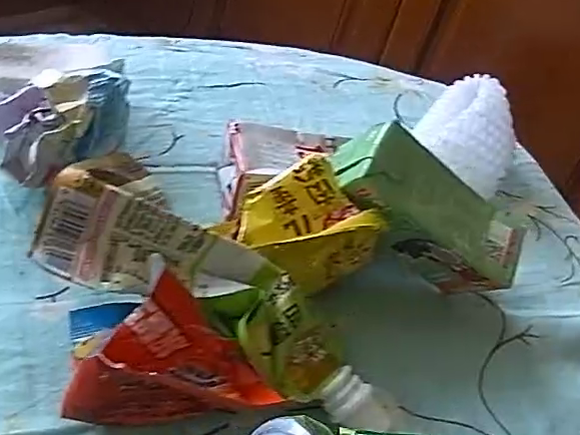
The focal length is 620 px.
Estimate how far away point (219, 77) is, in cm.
38.8
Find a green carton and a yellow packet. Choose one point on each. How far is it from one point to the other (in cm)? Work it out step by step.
Green carton: at (448, 232), depth ≈ 24.9 cm
Yellow packet: at (298, 218), depth ≈ 23.7 cm
Gap across the image ≈ 6.2 cm
Depth gap = 24.9 − 23.7 = 1.2 cm
Straight-line distance = √(gap across the image² + depth gap²) = √(6.2² + 1.2²) = 6.3 cm
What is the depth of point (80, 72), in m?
0.257
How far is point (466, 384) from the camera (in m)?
0.256
